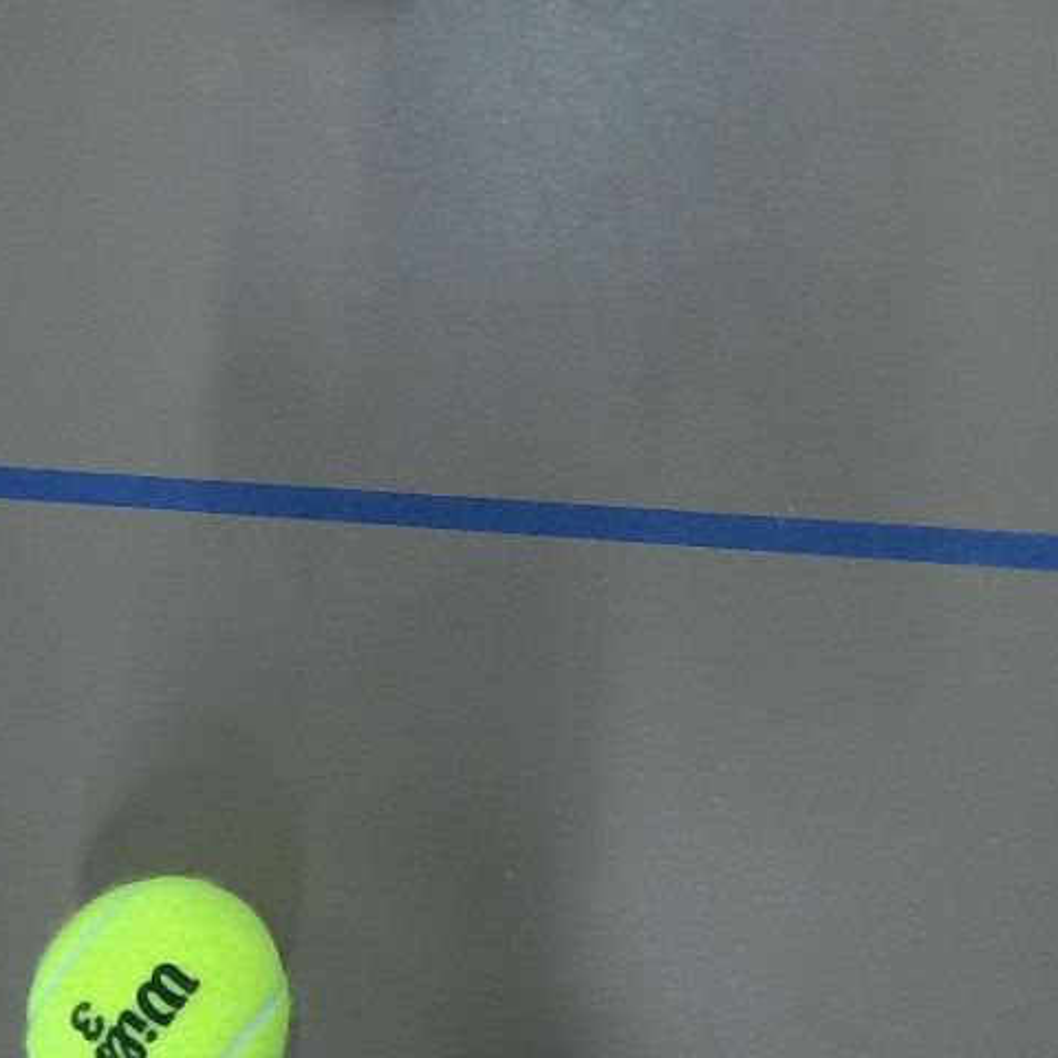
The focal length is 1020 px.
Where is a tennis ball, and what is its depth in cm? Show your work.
Location: (164, 970)
Edges: (38, 967), (281, 967)
Apparent size = 281 - 38 = 243 px
True size ≈ 6.3 cm
Depth = focal length × true size / apparent size = 1020 × 6.3 / 243 = 26.4 cm
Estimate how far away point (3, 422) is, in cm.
32.2
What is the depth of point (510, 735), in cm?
30.1
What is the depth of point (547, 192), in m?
0.30
